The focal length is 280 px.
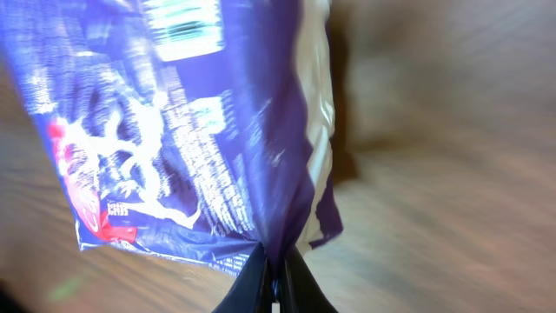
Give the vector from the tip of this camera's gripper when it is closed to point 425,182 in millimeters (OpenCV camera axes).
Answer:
(63, -24, 22)

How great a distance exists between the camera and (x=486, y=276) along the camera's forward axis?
0.387 feet

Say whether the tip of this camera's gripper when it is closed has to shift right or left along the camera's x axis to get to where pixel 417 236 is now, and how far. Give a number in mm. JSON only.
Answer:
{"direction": "right", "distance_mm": 63}

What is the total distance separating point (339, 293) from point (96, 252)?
7.53 inches

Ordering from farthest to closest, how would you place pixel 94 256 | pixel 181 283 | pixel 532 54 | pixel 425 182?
pixel 94 256 > pixel 181 283 > pixel 425 182 > pixel 532 54

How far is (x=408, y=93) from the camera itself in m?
0.110

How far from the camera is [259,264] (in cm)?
7.6

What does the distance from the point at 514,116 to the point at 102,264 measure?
27.6 centimetres

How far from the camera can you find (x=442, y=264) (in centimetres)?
12.3

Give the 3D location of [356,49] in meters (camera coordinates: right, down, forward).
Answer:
(0.033, -0.043, 0.113)

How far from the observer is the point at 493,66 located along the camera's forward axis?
0.098 metres

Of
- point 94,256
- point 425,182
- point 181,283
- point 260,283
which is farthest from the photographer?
point 94,256

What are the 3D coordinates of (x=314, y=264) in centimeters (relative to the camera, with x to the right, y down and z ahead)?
(2.1, 5.8, 14.8)

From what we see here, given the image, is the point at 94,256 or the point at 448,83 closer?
the point at 448,83

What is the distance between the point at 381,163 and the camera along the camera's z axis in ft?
0.398

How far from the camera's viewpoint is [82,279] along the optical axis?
9.52 inches

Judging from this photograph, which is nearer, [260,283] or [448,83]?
[260,283]

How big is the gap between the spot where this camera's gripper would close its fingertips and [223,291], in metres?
0.105

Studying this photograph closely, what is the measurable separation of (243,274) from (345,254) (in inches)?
3.29

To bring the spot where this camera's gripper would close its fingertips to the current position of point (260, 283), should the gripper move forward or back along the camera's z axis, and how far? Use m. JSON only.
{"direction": "back", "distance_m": 0.028}

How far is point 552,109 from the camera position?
9.6 centimetres

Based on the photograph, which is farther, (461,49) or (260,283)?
(461,49)

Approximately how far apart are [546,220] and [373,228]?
0.205 ft

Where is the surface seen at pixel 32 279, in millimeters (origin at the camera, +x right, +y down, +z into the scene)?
(-243, 124, 279)

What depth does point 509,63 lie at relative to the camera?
0.096 metres
